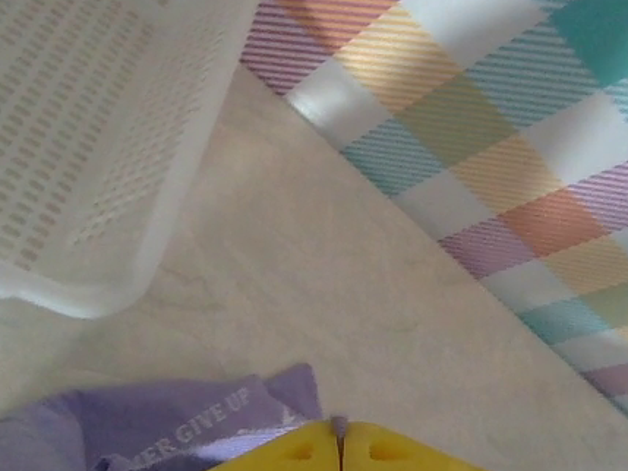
**In this picture, how far from the camera is the spot at 431,174?
A: 361 mm
B: 1085 mm
C: 1880 mm
D: 626 mm**
D

**how much behind the spot at 158,460 is the spot at 498,193
A: 374 mm
B: 590 mm
C: 237 mm
D: 932 mm**
C

**the depth at the spot at 139,129?
A: 817 mm
B: 425 mm**
B

**Can you measure the spot at 139,129 to the spot at 158,460?
A: 232 mm
B: 111 mm**
A

